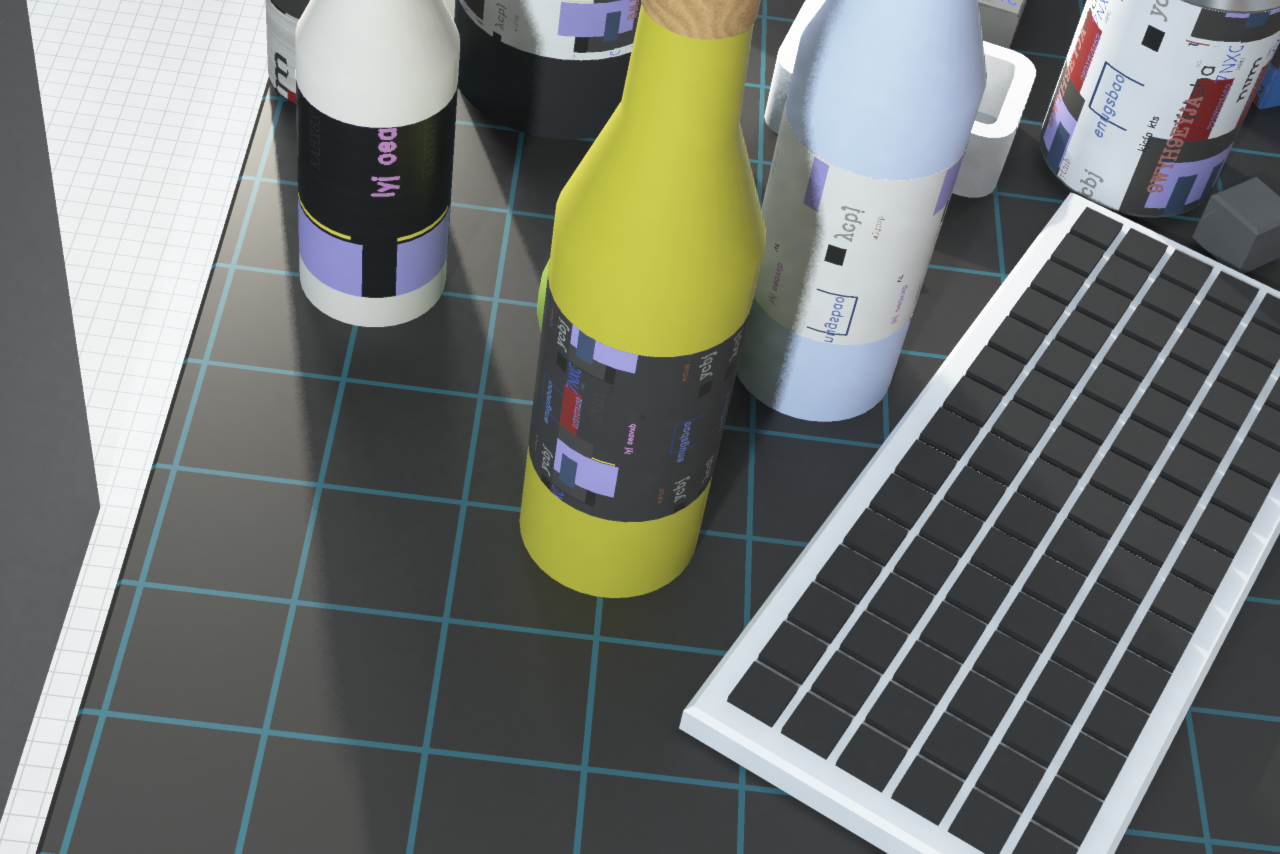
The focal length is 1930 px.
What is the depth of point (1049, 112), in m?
0.790
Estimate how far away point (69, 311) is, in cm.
147.7
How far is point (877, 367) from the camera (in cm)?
67.5
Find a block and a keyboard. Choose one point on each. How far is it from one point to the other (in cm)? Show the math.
Block: at (1242, 226), depth ~ 75.1 cm
Keyboard: at (1026, 561), depth ~ 63.5 cm
Difference in the image plane ~ 16.3 cm
Depth difference = 75.1 - 63.5 = 11.6 cm
Distance = sqrt(difference in the image plane**2 + depth difference**2) = sqrt(16.3**2 + 11.6**2) = 20.0 cm
